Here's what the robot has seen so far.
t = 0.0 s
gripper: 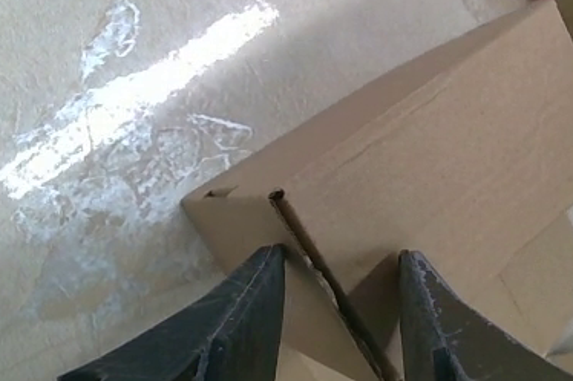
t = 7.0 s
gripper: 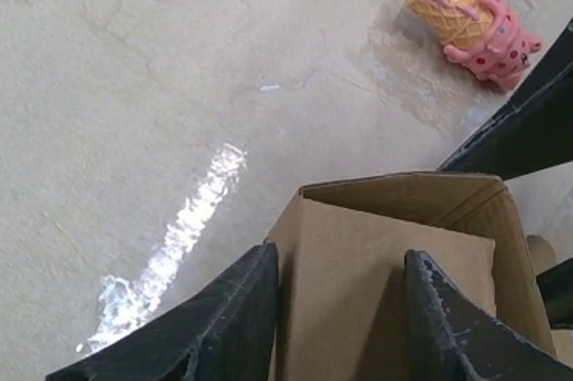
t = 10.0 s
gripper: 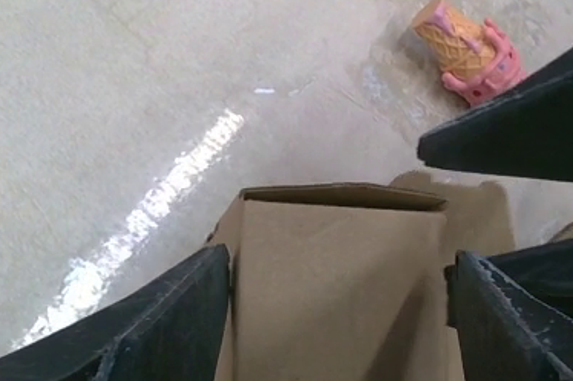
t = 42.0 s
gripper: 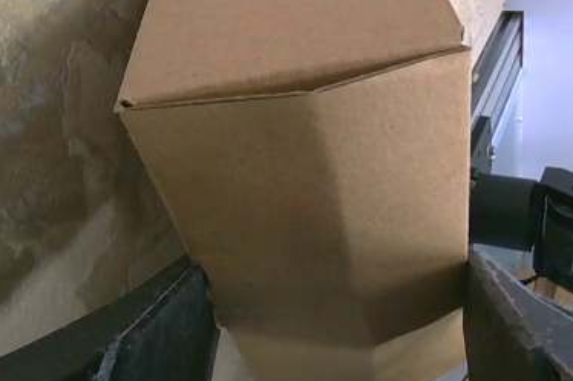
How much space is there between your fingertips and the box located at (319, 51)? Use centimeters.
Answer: Approximately 6.0 cm.
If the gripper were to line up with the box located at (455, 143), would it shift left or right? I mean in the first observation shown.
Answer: Right.
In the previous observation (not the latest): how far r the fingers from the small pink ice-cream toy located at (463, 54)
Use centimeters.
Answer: Approximately 17.4 cm.
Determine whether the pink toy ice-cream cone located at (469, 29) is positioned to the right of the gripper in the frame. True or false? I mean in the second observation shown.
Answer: True.
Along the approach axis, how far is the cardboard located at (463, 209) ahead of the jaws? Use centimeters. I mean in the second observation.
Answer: Approximately 2.6 cm.
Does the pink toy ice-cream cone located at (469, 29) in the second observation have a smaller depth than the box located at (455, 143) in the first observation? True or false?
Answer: False.
